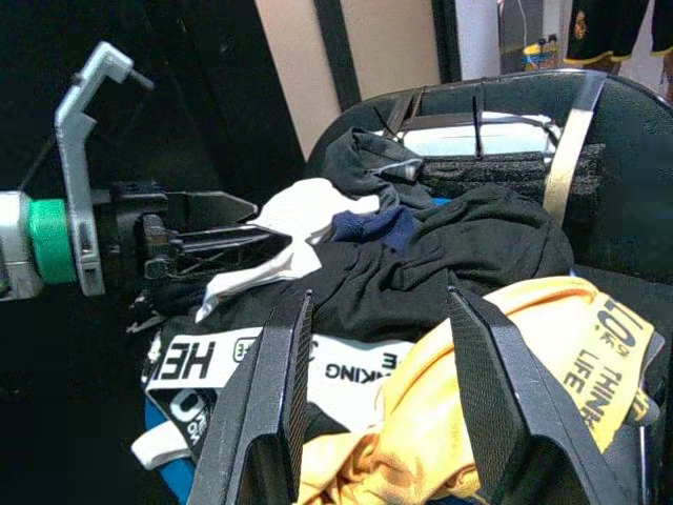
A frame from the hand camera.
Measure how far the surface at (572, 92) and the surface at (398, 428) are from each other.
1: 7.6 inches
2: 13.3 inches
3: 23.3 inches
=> 2
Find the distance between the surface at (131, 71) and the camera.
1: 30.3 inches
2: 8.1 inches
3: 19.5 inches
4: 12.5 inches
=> 2
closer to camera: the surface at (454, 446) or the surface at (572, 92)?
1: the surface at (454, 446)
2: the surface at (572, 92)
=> 1
